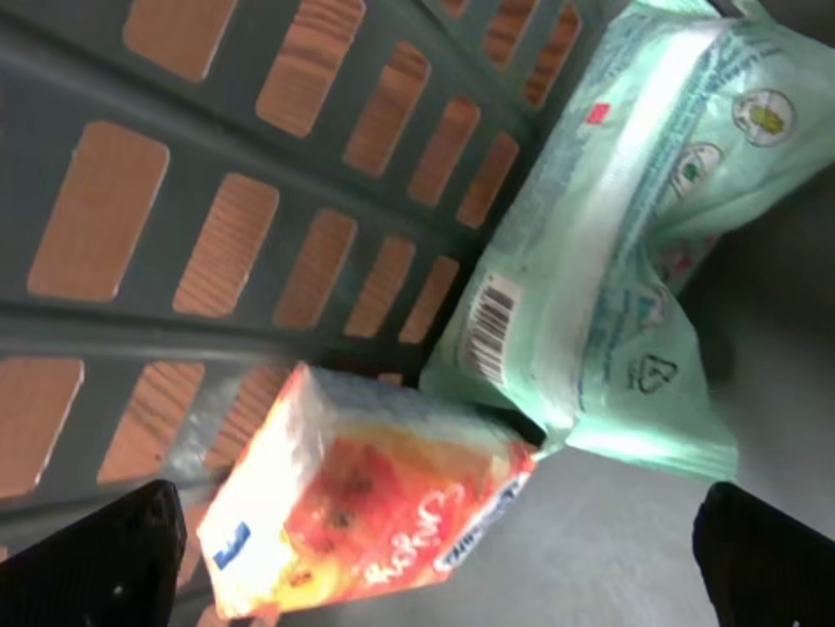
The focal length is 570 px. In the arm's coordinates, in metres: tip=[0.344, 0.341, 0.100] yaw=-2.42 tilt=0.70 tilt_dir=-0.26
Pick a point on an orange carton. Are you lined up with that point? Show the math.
Orange carton: at (381, 475)
Spot straight below the gripper: (531, 464)
Error right in the image ≈ -0.019 m
Error up in the image ≈ 0.002 m
Image right, in the arm's axes = (cos(yaw), sin(yaw)) = (cos(-2.42), sin(-2.42)) = (-0.751, -0.661)
Image up, in the arm's axes = (-sin(yaw), cos(yaw)) = (0.661, -0.751)
Move = error right × image right + error up × image up = -0.019 × (-0.751, -0.661) + 0.002 × (0.661, -0.751) = (0.016, 0.011) m
Target = tip + move = (0.344, 0.341) + (0.016, 0.011) = (0.360, 0.352) m
Length of the move = √(0.016² + 0.011²) = 0.019 m
Lined up (within 0.02 m)? 0.019 < 0.02, so yes
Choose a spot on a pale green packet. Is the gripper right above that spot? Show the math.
Pale green packet: at (720, 106)
Spot straight below the gripper: (531, 464)
Error right in the image ≈ 0.047 m
Error up in the image ≈ 0.078 m
Image right, in the arm's axes = (cos(yaw), sin(yaw)) = (cos(-2.42), sin(-2.42)) = (-0.751, -0.661)
Image up, in the arm's axes = (-sin(yaw), cos(yaw)) = (0.661, -0.751)
Move = error right × image right + error up × image up = 0.047 × (-0.751, -0.661) + 0.078 × (0.661, -0.751) = (0.016, -0.090) m
Target = tip + move = (0.344, 0.341) + (0.016, -0.090) = (0.360, 0.251) m
Length of the move = √(0.016² + (-0.090)²) = 0.091 m
Lined up (within 0.02 m)? 0.091 ≥ 0.02, so no
